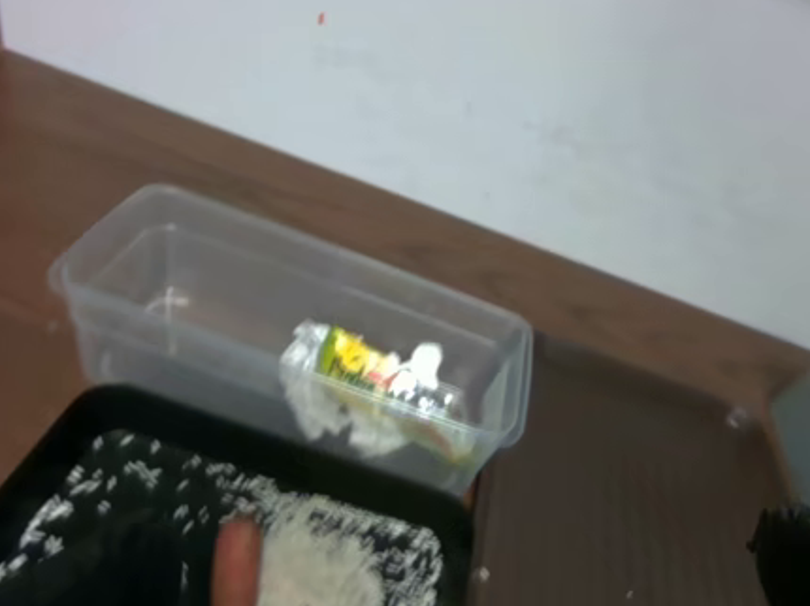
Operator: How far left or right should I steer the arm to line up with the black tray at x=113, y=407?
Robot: 231 mm left.
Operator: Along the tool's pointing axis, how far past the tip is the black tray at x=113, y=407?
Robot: 264 mm.
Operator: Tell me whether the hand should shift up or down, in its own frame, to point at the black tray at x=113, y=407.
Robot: Down.
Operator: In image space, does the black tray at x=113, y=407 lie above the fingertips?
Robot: Yes.
